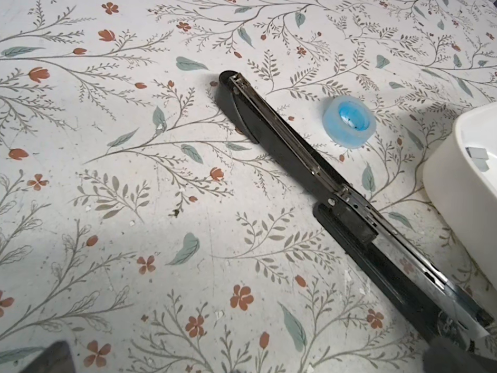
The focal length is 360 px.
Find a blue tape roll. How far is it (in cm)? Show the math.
Position in the image: (348, 118)
Endpoints: (329, 104), (367, 139)
Apparent size = √((367 − 329)² + (139 − 104)²) = 52 px
Actual size ≈ 4.9 cm
Depth = focal length × actual size ÷ apparent size = 360 × 4.9 ÷ 52 = 33.9 cm
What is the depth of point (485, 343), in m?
0.28
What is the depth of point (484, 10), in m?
0.66
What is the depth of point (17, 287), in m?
0.21
